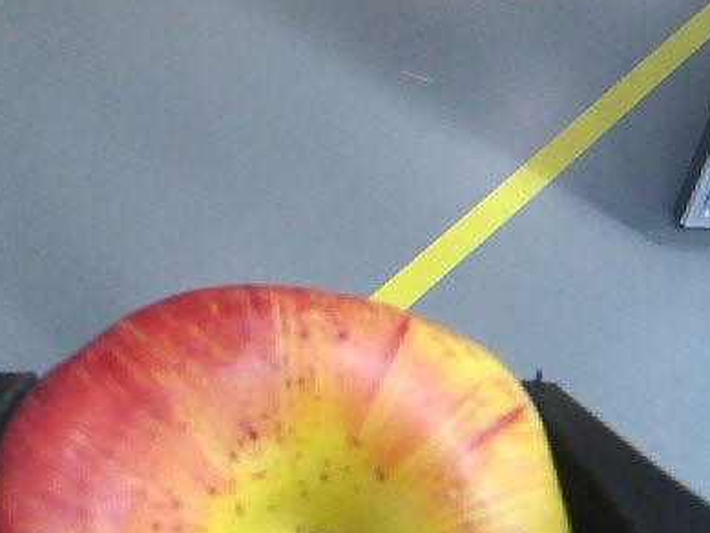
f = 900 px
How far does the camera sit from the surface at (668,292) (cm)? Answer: Close to 136.7 cm.
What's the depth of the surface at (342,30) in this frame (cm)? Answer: Roughly 175.6 cm from the viewpoint.
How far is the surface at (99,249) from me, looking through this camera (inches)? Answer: It's roughly 56.1 in from the lens.
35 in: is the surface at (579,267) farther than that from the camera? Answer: yes
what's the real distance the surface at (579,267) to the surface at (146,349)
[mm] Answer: 1346 mm
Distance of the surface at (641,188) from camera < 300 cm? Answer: yes
